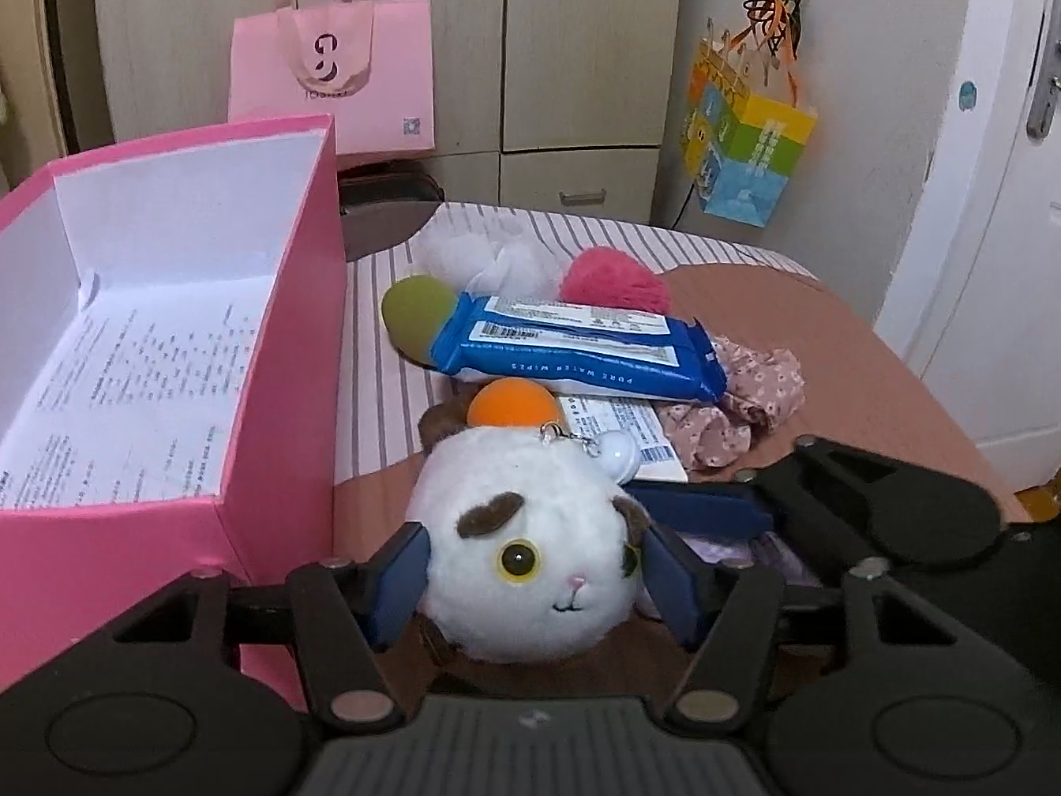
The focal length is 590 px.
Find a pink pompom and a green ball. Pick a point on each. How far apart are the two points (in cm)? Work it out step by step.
Pink pompom: at (616, 279), depth ~ 31.7 cm
Green ball: at (418, 314), depth ~ 29.1 cm
Offset in the image plane ~ 10.5 cm
Depth offset = 31.7 - 29.1 = 2.6 cm
Total distance = sqrt(offset in the image plane**2 + depth offset**2) = sqrt(10.5**2 + 2.6**2) = 10.8 cm
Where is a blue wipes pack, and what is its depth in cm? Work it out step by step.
Position in the image: (580, 354)
Edges: (438, 333), (721, 364)
Span in pixels = sqrt((721 - 438)**2 + (364 - 333)**2) = 285 px
True span ~ 12.7 cm
Depth = focal length * true span / span in pixels = 590 * 12.7 / 285 = 26.3 cm
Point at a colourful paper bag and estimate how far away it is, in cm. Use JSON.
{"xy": [750, 133], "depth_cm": 68.9}
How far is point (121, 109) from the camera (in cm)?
72.7
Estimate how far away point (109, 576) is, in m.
0.100
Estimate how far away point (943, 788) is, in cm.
3.9
